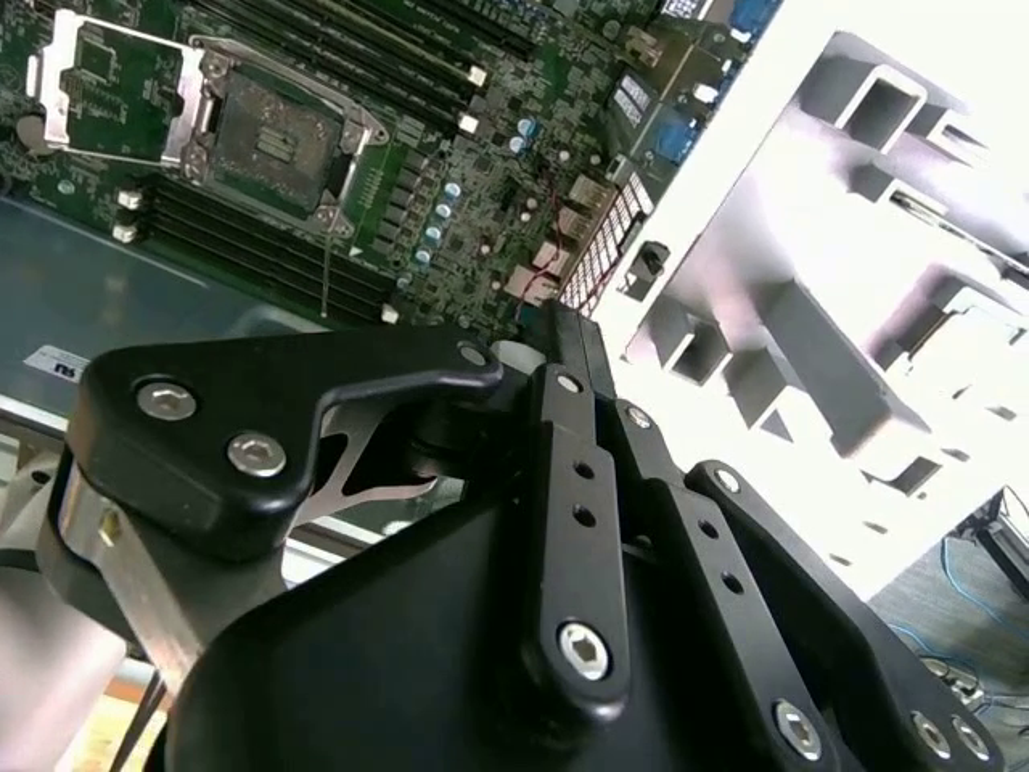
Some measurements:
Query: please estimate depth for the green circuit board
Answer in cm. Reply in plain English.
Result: Roughly 32.4 cm from the viewpoint.
